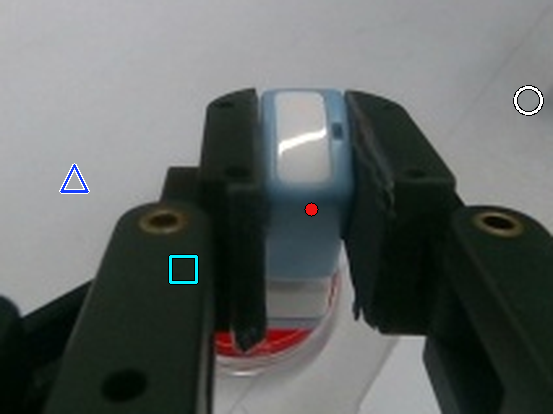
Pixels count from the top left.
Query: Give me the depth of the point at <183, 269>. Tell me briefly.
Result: Depth: 6.9 centimetres.
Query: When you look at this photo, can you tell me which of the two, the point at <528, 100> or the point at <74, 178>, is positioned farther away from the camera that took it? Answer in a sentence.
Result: The point at <528, 100> is the farther one.
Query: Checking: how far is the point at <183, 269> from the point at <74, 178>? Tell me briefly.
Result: roughly 20.5 centimetres
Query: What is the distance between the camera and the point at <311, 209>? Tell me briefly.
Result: Roughly 10.2 centimetres from the viewpoint.
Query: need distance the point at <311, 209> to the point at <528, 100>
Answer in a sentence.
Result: It's about 29.2 centimetres.
